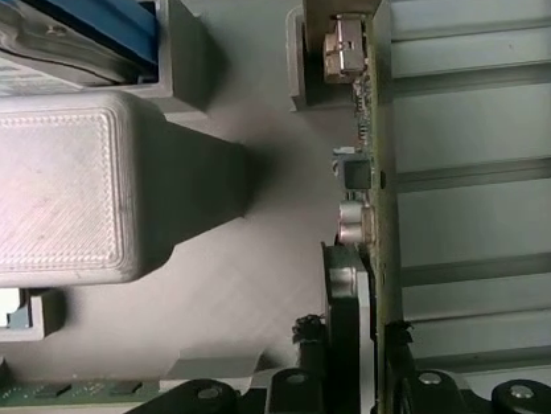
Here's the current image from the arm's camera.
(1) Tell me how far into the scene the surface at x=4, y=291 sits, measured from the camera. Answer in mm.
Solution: Around 213 millimetres
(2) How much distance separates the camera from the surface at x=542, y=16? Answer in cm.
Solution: Around 20.1 centimetres
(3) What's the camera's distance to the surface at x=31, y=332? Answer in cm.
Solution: Around 21.6 centimetres
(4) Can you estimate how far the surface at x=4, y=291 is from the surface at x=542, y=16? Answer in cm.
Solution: Around 24.2 centimetres
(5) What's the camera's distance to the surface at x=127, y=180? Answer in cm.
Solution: Around 7.8 centimetres
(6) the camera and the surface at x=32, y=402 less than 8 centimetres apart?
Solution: No
